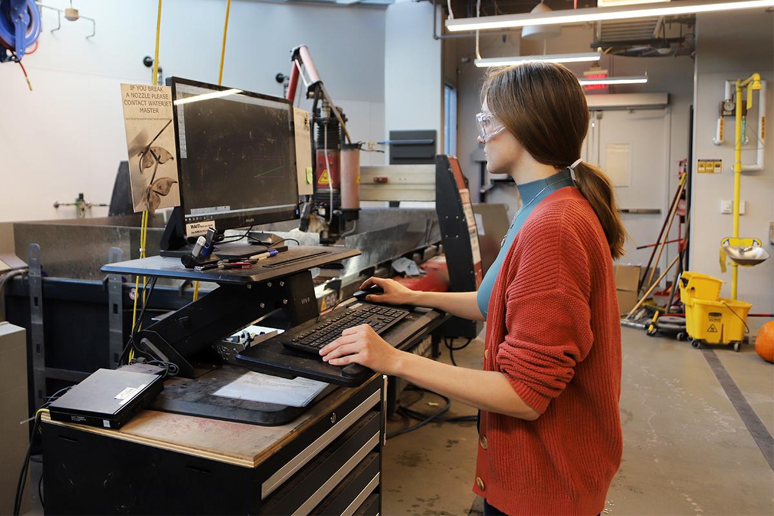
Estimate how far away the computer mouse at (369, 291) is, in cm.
159.6
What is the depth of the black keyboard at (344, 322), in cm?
128.3
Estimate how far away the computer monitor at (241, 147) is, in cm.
139.8
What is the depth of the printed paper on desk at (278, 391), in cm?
122.9
